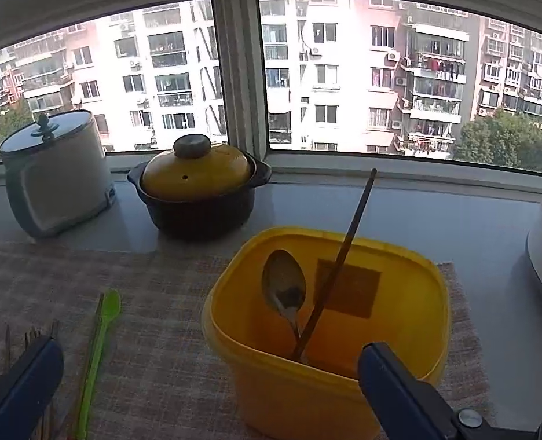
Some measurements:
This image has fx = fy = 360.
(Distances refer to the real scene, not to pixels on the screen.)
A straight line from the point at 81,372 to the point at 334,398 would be 10in long.
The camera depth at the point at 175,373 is 12in.
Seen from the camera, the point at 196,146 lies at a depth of 17in.
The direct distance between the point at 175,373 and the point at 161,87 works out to 19in.
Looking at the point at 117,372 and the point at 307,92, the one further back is the point at 307,92.
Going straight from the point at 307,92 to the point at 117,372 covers 20in.
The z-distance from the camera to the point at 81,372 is 12in.
